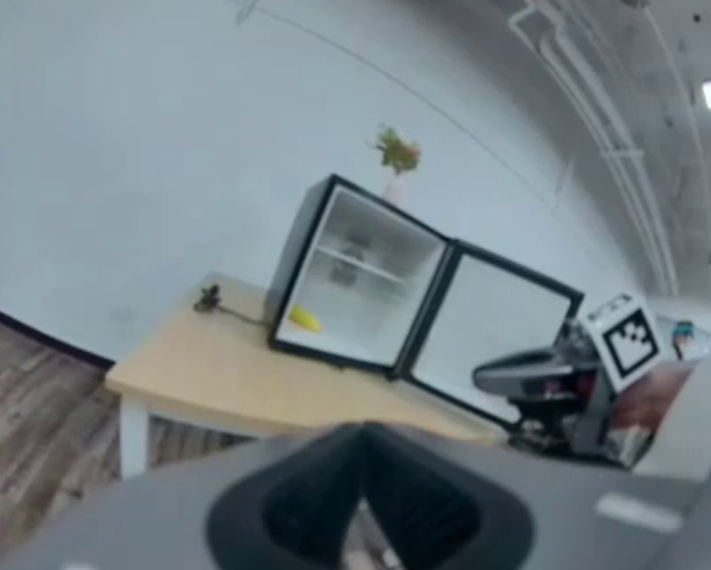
If I'm looking through this camera, how far away is the corn at pixel <304, 317>? Measure in cm.
~80.9cm
Please tell me the depth of the point at <538, 117> as seen from the camera. Measure in cm.
~175.6cm
What depth would a depth sensor at the camera report for the point at <560, 420>? Measure in cm.
~22.8cm
Please identify which of the point at <511, 199> and the point at <431, 401> is nearest the camera.
The point at <431, 401>
Can you tell how far the point at <372, 367> is from the camera? Measure in cm.
~79.8cm
Compared with the point at <488, 90>, is the point at <599, 361> farther from the camera? Reply YES or NO.
NO
Estimate, in the real 3D scene, the distance from the corn at pixel <304, 317> to the point at <431, 401>. Measure in cm.
~47.3cm
